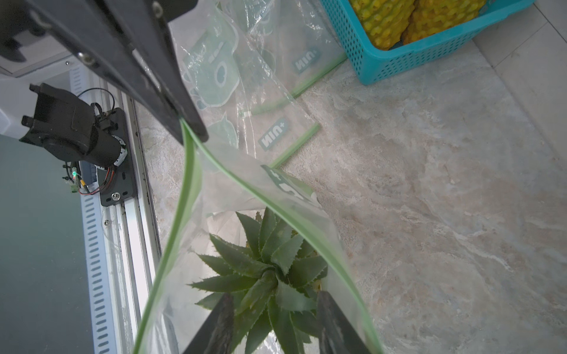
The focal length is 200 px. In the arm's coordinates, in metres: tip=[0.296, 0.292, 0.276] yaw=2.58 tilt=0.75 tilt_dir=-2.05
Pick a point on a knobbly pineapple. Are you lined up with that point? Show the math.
Knobbly pineapple: at (382, 16)
Where the gripper would land if lowered straight down: (286, 264)
Gap right in the picture ~ 0.160 m
Gap up in the picture ~ 0.364 m
Picture right, in the arm's axes = (cos(yaw), sin(yaw)) = (cos(2.58), sin(2.58)) = (-0.846, 0.533)
Picture up, in the arm's axes = (-sin(yaw), cos(yaw)) = (-0.533, -0.846)
Move = gap right * picture right + gap up * picture up = 0.160 * (-0.846, 0.533) + 0.364 * (-0.533, -0.846) = (-0.329, -0.223) m
Target = tip + move = (0.296, 0.292) + (-0.329, -0.223) = (-0.033, 0.069) m
Distance to move = sqrt((-0.329)**2 + (-0.223)**2) = 0.397 m
Lined up (within 0.02 m)? 0.397 >= 0.02, so no
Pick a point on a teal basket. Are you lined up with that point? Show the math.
Teal basket: at (376, 64)
Where the gripper would land if lowered straight down: (286, 264)
Gap right in the picture ~ 0.151 m
Gap up in the picture ~ 0.297 m
Picture right, in the arm's axes = (cos(yaw), sin(yaw)) = (cos(2.58), sin(2.58)) = (-0.846, 0.533)
Picture up, in the arm's axes = (-sin(yaw), cos(yaw)) = (-0.533, -0.846)
Move = gap right * picture right + gap up * picture up = 0.151 * (-0.846, 0.533) + 0.297 * (-0.533, -0.846) = (-0.286, -0.171) m
Target = tip + move = (0.296, 0.292) + (-0.286, -0.171) = (0.010, 0.121) m
Distance to move = sqrt((-0.286)**2 + (-0.171)**2) = 0.333 m
Lined up (within 0.02 m)? 0.333 >= 0.02, so no
